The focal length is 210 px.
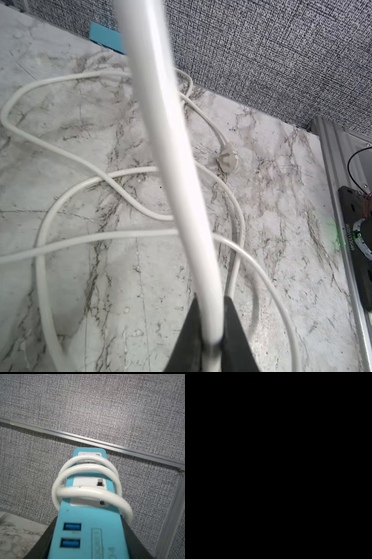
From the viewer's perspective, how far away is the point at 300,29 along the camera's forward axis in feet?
1.26

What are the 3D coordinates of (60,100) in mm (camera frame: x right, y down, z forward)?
(-182, -117, 330)

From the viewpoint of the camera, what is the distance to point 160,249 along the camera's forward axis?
0.793ft

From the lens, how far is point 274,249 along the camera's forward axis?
271 mm

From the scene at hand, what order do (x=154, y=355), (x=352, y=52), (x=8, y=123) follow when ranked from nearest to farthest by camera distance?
(x=154, y=355)
(x=8, y=123)
(x=352, y=52)

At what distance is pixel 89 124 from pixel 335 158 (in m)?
0.46

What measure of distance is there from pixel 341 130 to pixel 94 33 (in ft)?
1.94

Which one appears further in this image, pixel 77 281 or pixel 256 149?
pixel 256 149

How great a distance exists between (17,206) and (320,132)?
0.55 metres

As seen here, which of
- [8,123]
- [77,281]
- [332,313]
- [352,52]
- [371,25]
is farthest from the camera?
[352,52]

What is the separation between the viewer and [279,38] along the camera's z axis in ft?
1.32

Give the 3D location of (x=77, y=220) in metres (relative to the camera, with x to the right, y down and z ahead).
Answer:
(-0.117, 0.036, 0.241)

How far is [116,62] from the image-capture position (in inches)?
16.24

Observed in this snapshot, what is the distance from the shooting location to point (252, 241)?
27.0 centimetres

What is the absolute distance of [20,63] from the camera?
1.165 feet

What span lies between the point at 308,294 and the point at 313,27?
1.441 feet

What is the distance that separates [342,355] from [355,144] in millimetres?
425

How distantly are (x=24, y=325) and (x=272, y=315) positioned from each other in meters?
0.24

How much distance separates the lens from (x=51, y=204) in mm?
246

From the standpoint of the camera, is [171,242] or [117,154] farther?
[117,154]

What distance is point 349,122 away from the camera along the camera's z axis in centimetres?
48.0

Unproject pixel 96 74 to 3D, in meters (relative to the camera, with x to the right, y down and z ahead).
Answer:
(-0.146, -0.175, 0.370)

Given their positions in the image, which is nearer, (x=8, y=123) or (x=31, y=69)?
(x=8, y=123)
